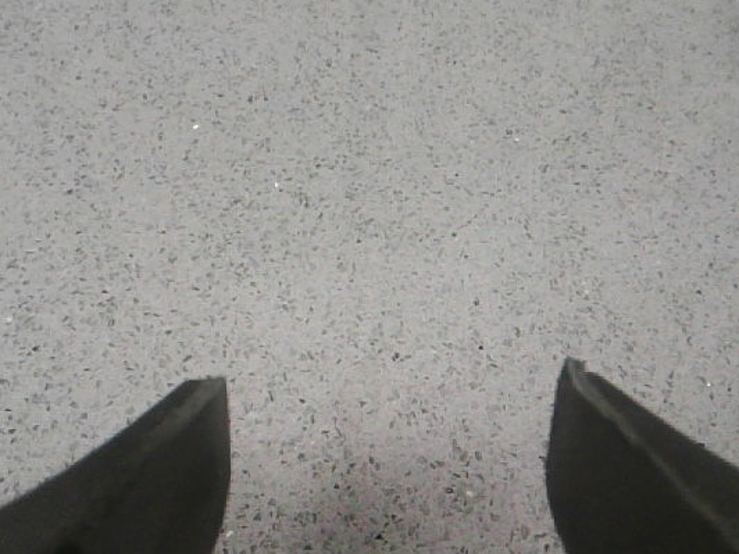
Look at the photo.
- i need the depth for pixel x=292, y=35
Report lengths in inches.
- 13.4 inches
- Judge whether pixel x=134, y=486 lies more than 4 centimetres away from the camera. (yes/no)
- yes
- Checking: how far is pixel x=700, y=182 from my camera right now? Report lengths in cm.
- 31.1 centimetres
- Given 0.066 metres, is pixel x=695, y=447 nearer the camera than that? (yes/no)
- no
